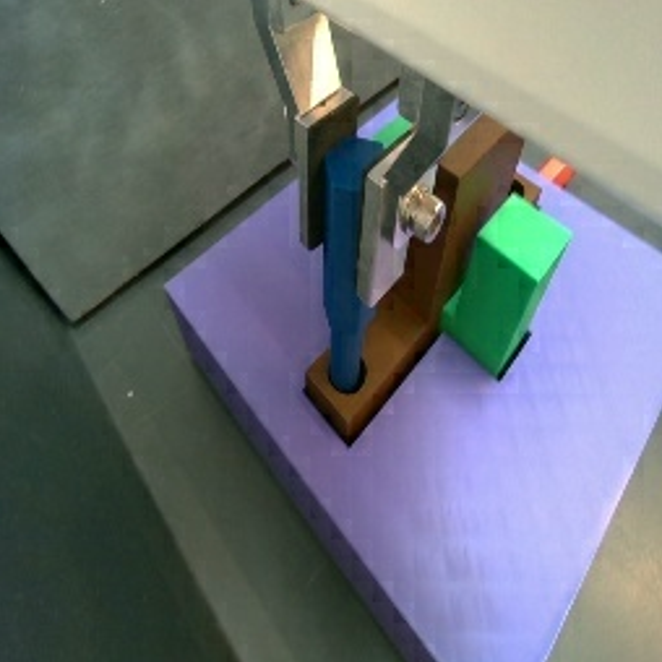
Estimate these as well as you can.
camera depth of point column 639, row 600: 213 mm
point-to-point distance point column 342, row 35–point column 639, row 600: 396 mm
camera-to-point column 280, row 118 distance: 367 mm
